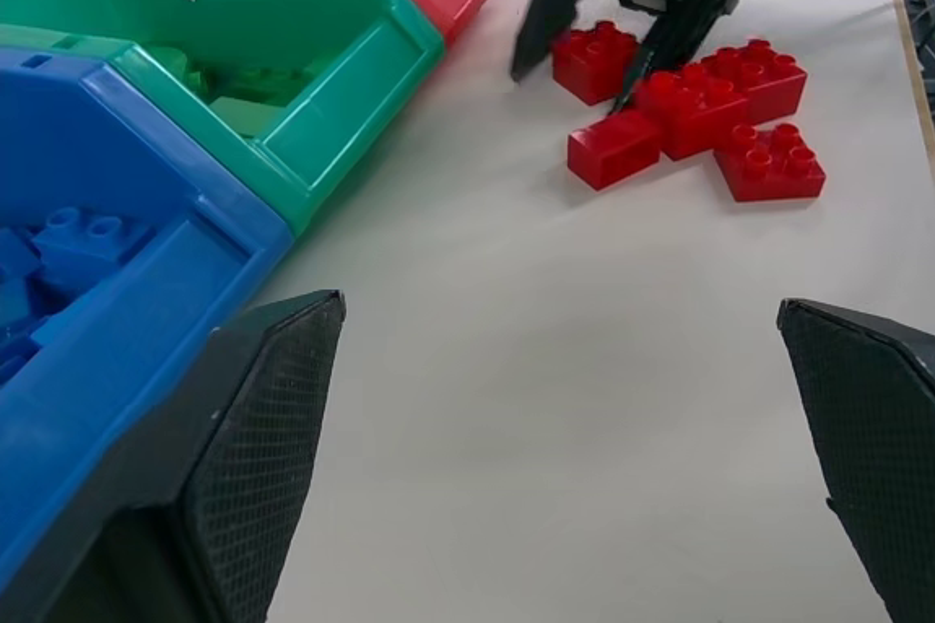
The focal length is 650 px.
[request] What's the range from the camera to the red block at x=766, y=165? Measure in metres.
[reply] 0.226 m
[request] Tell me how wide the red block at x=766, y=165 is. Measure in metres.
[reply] 0.033 m
